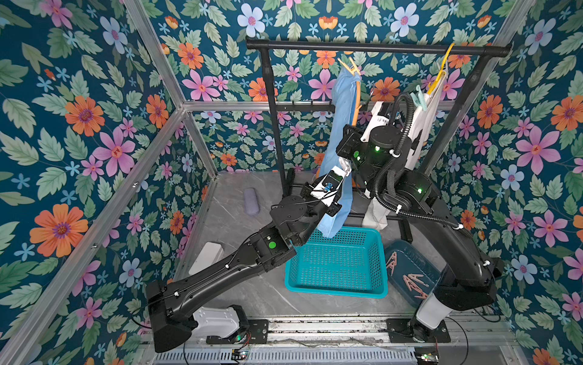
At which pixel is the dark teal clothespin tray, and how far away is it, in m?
(408, 267), 0.890 m
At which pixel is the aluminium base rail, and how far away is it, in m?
(291, 341), 0.733 m
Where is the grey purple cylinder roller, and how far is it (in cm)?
(249, 193), 110.6 cm
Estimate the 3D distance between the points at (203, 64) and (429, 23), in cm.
80.2
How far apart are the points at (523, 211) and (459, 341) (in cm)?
47.1
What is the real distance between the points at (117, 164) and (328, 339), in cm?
85.7
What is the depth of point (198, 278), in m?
0.424
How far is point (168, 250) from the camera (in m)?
0.891
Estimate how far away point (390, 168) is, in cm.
39.1
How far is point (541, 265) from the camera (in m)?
0.662
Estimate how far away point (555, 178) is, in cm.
61.9
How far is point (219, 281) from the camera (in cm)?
42.2
